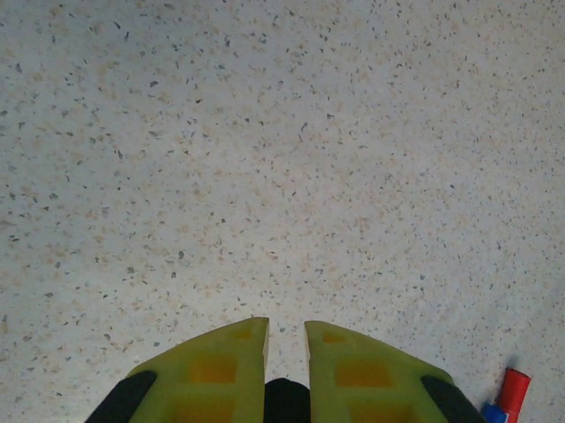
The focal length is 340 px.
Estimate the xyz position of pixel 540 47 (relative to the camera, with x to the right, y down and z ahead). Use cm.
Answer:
(20.1, -12.8, 26.5)

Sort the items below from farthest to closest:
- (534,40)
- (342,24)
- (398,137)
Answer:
1. (534,40)
2. (398,137)
3. (342,24)

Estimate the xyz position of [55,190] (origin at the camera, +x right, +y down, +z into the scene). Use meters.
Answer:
(-0.111, -0.010, 0.166)

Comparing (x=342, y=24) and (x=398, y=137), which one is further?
(x=398, y=137)

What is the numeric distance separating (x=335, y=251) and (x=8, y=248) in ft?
0.578

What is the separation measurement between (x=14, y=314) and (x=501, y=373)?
1.149 ft

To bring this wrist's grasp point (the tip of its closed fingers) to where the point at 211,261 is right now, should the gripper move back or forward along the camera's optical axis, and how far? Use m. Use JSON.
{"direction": "forward", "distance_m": 0.103}

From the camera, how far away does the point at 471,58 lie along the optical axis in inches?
9.61

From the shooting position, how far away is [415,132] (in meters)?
0.234

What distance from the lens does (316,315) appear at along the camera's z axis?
0.222m

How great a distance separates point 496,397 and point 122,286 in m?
0.311

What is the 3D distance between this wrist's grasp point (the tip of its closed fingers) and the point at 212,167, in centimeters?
12.1

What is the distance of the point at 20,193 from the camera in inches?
6.37

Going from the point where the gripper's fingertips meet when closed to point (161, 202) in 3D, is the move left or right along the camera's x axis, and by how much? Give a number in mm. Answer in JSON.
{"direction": "left", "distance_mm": 66}

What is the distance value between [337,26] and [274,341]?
7.78 inches

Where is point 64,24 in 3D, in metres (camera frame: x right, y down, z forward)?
(-0.103, -0.089, 0.161)

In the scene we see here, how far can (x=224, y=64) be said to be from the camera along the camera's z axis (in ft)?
0.616

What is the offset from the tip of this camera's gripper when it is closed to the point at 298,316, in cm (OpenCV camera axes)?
(0.9, 3.3, 12.5)

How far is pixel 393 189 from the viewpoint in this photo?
0.762 ft

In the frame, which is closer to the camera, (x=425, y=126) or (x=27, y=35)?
(x=27, y=35)

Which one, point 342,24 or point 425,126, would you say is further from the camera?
point 425,126

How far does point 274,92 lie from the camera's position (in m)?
0.198

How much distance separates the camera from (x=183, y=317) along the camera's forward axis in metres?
0.194

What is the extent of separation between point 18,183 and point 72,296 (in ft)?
0.200

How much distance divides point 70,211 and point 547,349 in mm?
390

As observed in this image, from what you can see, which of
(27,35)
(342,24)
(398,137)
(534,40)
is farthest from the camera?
(534,40)

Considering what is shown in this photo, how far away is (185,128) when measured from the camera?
184mm
